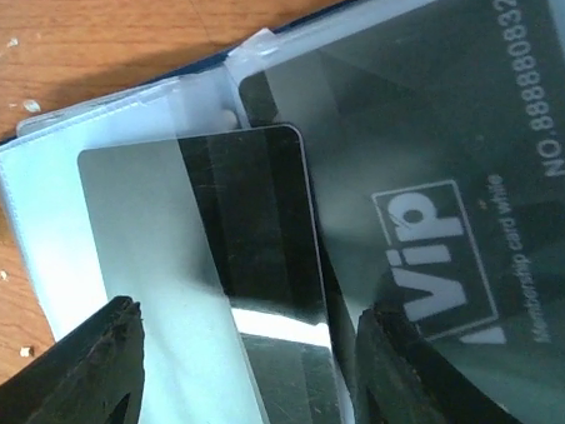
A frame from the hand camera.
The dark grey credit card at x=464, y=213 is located 0.04 m from the end effector's fingertips.
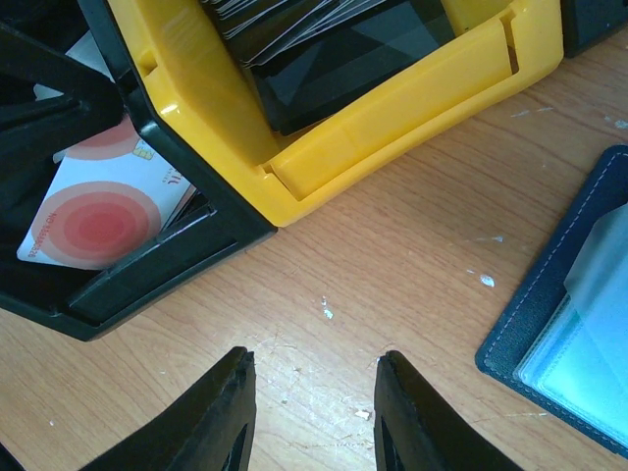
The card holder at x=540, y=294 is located 0.11 m from the end effector's fingertips.
